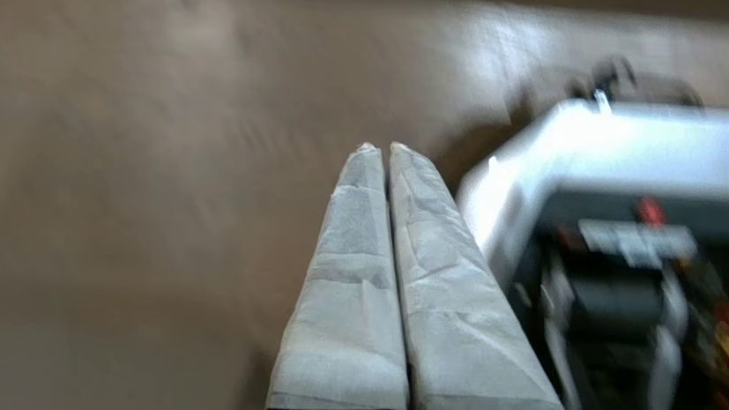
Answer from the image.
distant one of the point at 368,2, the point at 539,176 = the point at 368,2
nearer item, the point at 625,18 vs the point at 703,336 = the point at 703,336
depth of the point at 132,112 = 92 cm
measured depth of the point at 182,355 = 98 cm
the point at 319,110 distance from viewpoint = 92 cm
